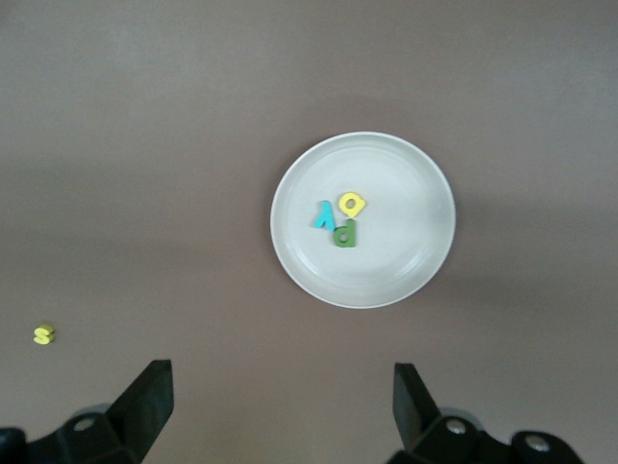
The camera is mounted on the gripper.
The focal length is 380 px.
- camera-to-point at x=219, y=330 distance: 0.483 m
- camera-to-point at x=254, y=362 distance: 0.491 m
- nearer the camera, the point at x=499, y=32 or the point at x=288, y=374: the point at x=499, y=32
